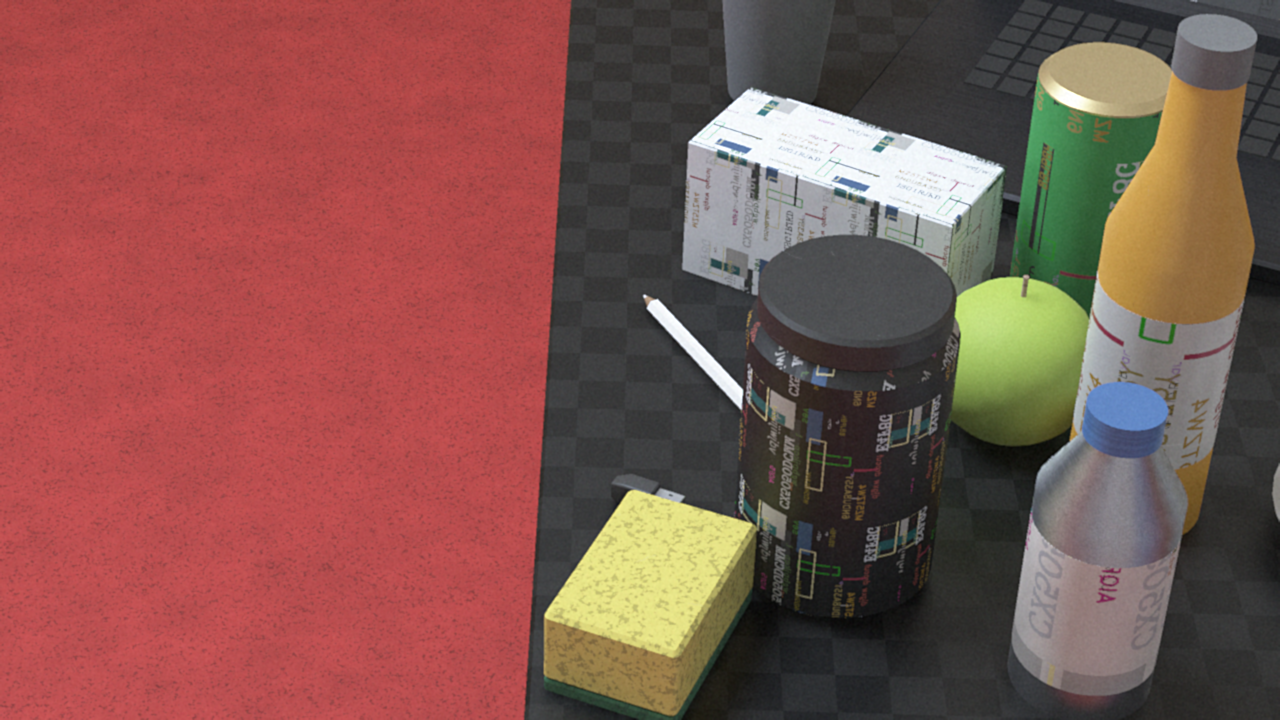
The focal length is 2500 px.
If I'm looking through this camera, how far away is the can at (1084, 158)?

1148 millimetres from the camera.

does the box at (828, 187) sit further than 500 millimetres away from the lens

Yes

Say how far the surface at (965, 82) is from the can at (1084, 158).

About 229 millimetres.

